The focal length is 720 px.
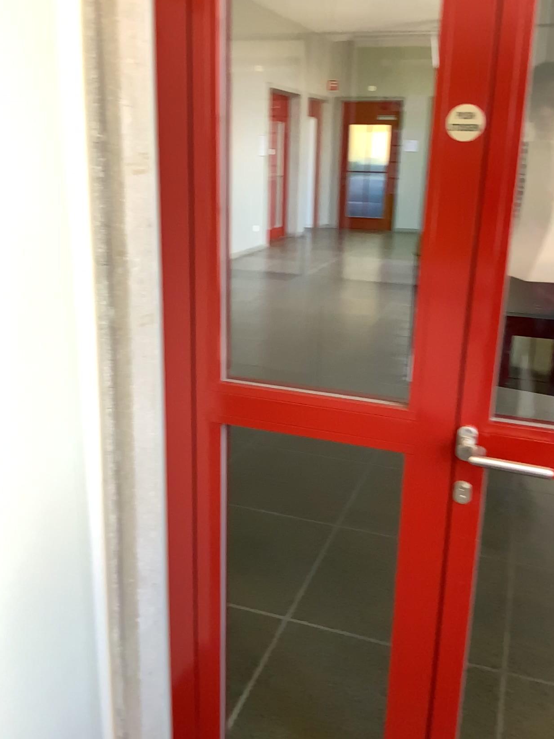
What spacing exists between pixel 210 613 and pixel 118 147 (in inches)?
42.1

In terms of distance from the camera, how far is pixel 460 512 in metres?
1.39

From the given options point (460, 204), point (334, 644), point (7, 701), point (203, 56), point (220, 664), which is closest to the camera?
point (460, 204)

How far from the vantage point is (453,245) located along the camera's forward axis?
1.26m

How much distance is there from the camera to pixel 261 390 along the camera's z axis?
1516 millimetres

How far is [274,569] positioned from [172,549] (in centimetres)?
124

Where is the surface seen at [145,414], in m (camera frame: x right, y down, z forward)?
(-0.29, 0.10, 1.57)

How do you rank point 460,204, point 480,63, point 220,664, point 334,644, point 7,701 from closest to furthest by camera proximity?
point 480,63
point 460,204
point 7,701
point 220,664
point 334,644

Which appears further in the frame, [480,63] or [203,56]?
[203,56]

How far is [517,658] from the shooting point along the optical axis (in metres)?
2.36

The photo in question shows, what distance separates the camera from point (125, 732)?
69.7 inches

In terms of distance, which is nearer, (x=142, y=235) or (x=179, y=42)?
(x=179, y=42)

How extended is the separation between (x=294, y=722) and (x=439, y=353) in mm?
1293

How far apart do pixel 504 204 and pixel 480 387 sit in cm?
33

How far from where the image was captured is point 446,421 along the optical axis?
4.46 feet

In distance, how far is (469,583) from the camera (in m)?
1.92

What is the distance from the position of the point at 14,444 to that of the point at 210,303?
0.46m

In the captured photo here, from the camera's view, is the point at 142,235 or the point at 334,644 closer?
the point at 142,235

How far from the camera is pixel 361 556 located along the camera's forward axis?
2.89 m

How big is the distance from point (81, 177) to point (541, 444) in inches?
39.0

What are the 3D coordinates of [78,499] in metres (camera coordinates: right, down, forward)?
(-0.44, 0.28, 1.59)

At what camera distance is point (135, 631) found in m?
1.71

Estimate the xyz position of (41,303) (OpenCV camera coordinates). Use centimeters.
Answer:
(-45, -13, 138)
